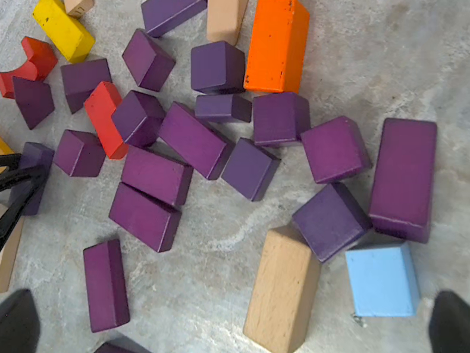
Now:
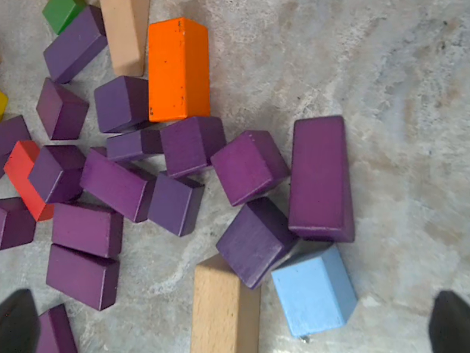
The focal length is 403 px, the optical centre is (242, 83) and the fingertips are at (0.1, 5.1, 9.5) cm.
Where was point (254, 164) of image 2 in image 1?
[345, 149]
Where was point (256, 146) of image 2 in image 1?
[350, 133]
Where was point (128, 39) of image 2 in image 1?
[228, 8]
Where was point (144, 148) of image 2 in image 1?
[233, 112]
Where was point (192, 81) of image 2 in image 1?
[291, 60]
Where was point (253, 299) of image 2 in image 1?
[315, 274]
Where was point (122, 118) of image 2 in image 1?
[216, 81]
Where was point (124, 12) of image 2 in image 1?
out of view
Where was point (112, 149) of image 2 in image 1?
[200, 107]
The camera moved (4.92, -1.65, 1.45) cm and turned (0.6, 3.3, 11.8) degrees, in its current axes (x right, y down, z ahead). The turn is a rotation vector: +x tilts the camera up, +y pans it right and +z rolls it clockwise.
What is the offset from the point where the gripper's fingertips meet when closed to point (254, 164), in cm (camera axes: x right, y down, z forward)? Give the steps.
Same point in image 1: (345, 149)
Lens distortion: small
Corrected for the turn = (345, 149) rotated by (-0.6, -3.3, -11.8) degrees = (332, 133)
Parallax in x = 332 − 254 = 78 px
Pixels from centre = 332 − 242 = 90 px
Depth = (focal length × move right − pixels from centre × move ahead) / parallax = (403 × 4.92 − 90 × 1.45) / 78 = (1982.76 − 130.5) / 78 = 1852.26 / 78 = 23.7 cm
Right of the camera ≈ 0.7 cm
Down from the camera ≈ 4.5 cm
From the fingertips = (right, down, depth) − fingertips = (0.7, 4.5, 23.7) − (0.1, 5.1, 9.5) = (0.6, -0.6, 14.2) cm
If I closed now, would that point be between the fingertips? no
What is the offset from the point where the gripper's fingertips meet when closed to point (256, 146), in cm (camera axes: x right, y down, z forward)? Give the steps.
Same point in image 1: (350, 133)
Lens distortion: small
Corrected for the turn = (350, 133) rotated by (-0.6, -3.3, -11.8) degrees = (334, 116)
Parallax in x = 334 − 256 = 78 px
Pixels from centre = 334 − 242 = 92 px
Depth = (focal length × move right − pixels from centre × move ahead) / parallax = (403 × 4.92 − 92 × 1.45) / 78 = (1982.76 − 133.4) / 78 = 1849.36 / 78 = 23.7 cm
Right of the camera ≈ 0.8 cm
Down from the camera ≈ 3.5 cm
From the fingertips = (right, down, depth) − fingertips = (0.8, 3.5, 23.7) − (0.1, 5.1, 9.5) = (0.7, -1.6, 14.2) cm
If I closed now, would that point be between the fingertips? no
